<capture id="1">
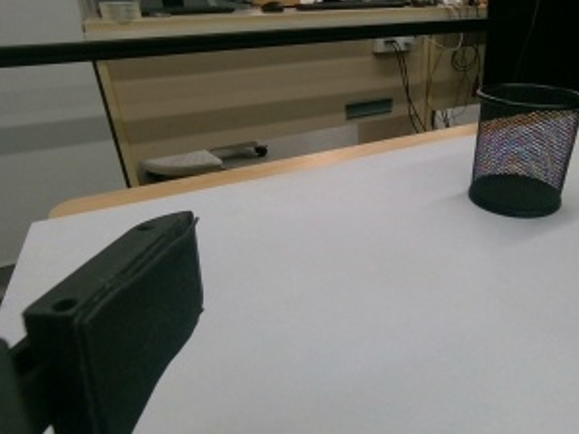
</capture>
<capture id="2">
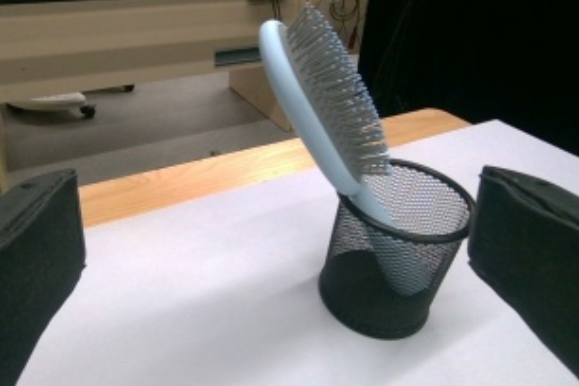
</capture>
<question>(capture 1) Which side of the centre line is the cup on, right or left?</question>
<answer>Right</answer>
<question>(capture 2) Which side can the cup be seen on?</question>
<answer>Right</answer>
